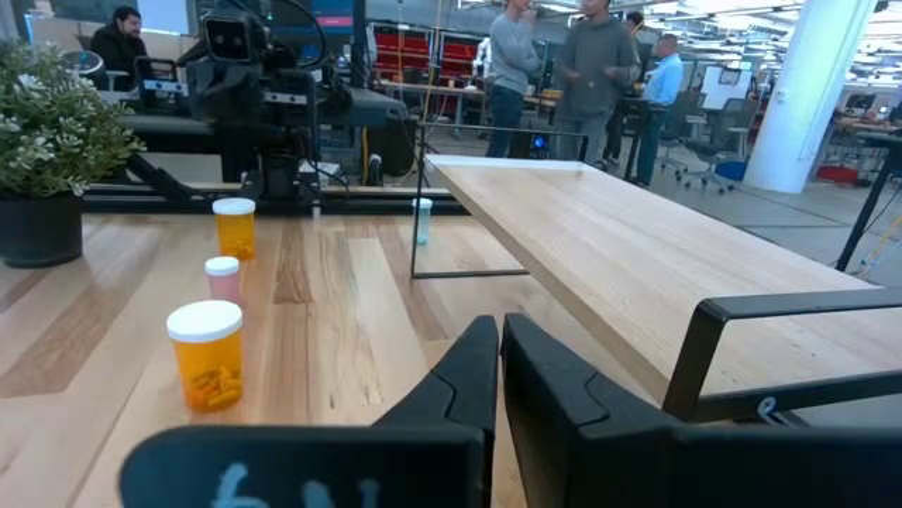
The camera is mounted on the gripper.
How far in front of the tool tip does the small bottle at (220,267) sit along the approach axis, ignoring sideways offset in centimetres? -> 27 centimeters.
Relative to the gripper, is the small bottle at (220,267) on the left? Write 1 for yes and 0 for no. -> 1
